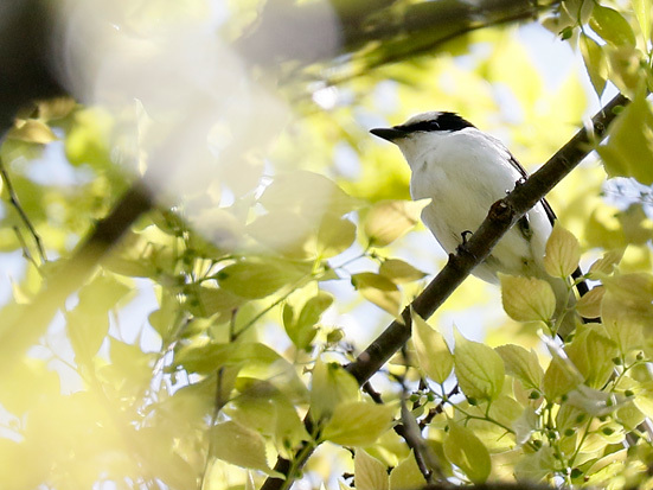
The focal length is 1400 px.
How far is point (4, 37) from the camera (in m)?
0.593
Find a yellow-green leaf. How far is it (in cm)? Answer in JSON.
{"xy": [256, 278], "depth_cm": 65.3}
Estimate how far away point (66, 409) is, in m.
0.623
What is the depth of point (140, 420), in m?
0.639
